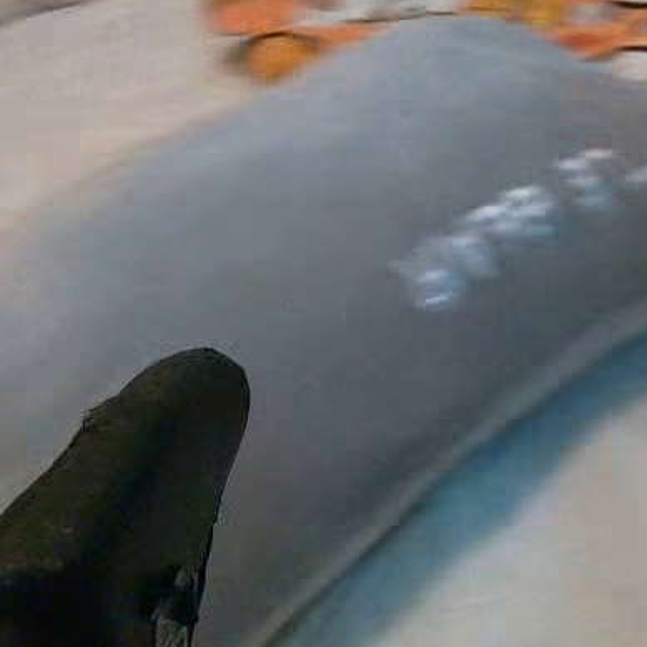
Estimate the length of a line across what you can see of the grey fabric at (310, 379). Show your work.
Actual size ≈ 16.5 cm
Endpoints: (133, 159), (410, 504)
Size in the image = √((410 − 133)² + (504 − 159)²) = 442 px
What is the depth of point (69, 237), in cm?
23.3
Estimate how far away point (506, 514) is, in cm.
29.8
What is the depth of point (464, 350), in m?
0.23
